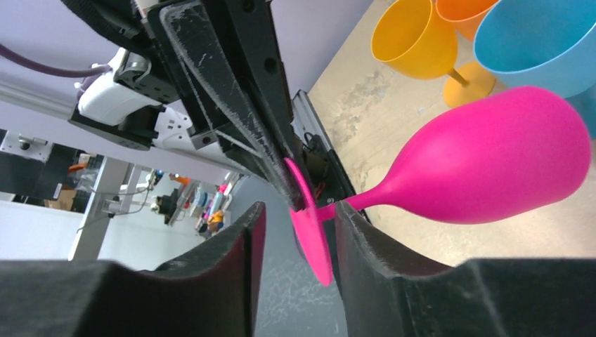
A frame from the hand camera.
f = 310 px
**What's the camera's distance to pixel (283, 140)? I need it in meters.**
0.171 m.

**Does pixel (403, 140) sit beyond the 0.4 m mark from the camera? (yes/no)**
Yes.

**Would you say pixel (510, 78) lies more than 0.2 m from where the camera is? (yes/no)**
Yes.

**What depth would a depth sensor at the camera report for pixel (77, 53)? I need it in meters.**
0.651 m.

